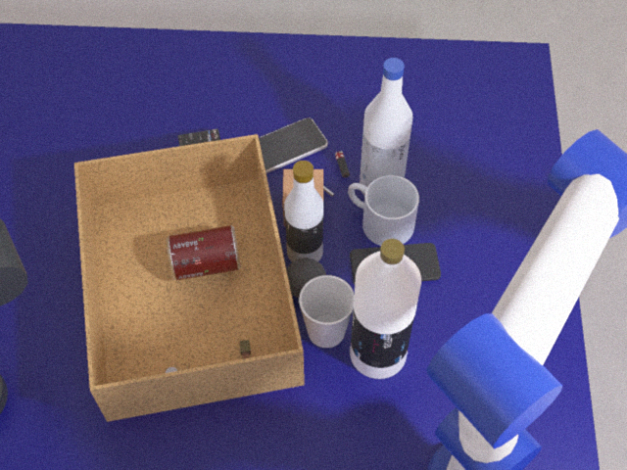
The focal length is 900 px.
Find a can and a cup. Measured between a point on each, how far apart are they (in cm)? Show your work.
Can: at (203, 253), depth: about 141.7 cm
Cup: at (326, 307), depth: about 141.7 cm
Offset across the image: about 21.3 cm
Depth offset = 141.7 - 141.7 = 0.0 cm
Distance = sqrt(offset across the image^2 + depth offset^2) = sqrt(21.3^2 + 0.0^2) = 21.3 cm
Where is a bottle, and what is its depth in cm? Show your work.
Location: (304, 215)
Edge pixels: (285, 211), (322, 211)
Size in the image = 322 - 285 = 37 px
Real size: about 5.7 cm
Distance from the camera = focal length * real size / size in the image = 900 * 5.7 / 37 = 138.6 cm
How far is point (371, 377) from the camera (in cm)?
137.9
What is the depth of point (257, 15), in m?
2.830
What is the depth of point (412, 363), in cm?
139.2
